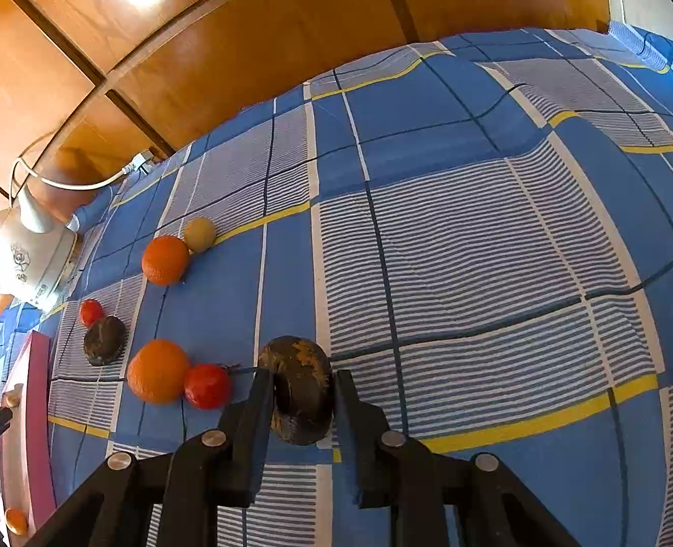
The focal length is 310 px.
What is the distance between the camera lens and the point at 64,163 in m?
0.36

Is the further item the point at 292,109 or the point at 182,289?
the point at 292,109

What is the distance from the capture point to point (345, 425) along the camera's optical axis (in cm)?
9.2

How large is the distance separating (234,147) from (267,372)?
269 mm

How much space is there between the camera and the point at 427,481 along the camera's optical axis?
0.06 meters

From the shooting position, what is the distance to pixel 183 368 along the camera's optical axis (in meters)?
0.16

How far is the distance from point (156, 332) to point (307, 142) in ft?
0.65

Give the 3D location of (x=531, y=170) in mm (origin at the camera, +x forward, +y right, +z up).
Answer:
(159, 122, 65)

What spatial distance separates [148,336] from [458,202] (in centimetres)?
23.5

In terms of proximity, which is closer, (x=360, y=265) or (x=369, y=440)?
(x=369, y=440)

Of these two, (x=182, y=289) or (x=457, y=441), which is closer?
(x=457, y=441)

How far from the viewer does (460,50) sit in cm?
26.1

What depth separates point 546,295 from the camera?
12.2 cm

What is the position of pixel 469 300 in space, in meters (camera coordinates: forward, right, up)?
(0.137, 0.062, -0.012)

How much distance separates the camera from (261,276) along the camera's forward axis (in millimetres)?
194

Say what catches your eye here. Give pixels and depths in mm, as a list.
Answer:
- small tomato [90,311]: 232 mm
- dark brown fruit [302,388]: 117 mm
- greenish fruit [200,234]: 221 mm
- red tomato [207,386]: 144 mm

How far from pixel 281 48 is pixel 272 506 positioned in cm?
43.9

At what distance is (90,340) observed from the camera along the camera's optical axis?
0.20m
